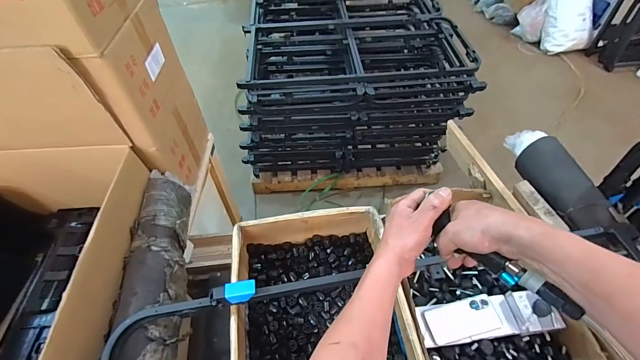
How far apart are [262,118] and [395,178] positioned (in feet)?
2.774

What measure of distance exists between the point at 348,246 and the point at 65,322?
597mm

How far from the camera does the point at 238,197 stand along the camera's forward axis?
2.053m

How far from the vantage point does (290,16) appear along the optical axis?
206.1 centimetres

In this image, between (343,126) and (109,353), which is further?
(343,126)

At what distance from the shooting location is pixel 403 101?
6.620 feet

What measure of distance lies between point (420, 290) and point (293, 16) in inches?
74.58

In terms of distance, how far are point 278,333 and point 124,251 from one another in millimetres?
388

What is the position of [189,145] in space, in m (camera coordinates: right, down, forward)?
(-0.414, -0.110, 1.004)

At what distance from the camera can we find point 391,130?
6.671 feet

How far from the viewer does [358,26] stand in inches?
86.73

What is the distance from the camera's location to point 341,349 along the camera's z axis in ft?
1.154

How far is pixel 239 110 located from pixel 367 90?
0.583 meters

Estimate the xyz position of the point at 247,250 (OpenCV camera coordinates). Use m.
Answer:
(-0.184, 0.181, 0.809)

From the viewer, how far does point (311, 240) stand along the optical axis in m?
0.837

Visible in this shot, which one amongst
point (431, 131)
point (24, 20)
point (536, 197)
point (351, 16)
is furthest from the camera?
point (351, 16)

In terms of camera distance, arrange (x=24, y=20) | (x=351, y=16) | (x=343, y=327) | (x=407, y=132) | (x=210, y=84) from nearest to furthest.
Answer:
(x=343, y=327), (x=24, y=20), (x=407, y=132), (x=351, y=16), (x=210, y=84)

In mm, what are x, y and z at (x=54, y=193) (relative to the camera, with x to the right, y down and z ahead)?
(-759, 40, 909)

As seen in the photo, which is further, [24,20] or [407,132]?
[407,132]

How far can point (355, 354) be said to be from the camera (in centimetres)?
34.1

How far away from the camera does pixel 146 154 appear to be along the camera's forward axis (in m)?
0.810

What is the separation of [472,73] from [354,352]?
1.447 metres

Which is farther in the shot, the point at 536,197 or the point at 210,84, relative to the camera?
the point at 210,84
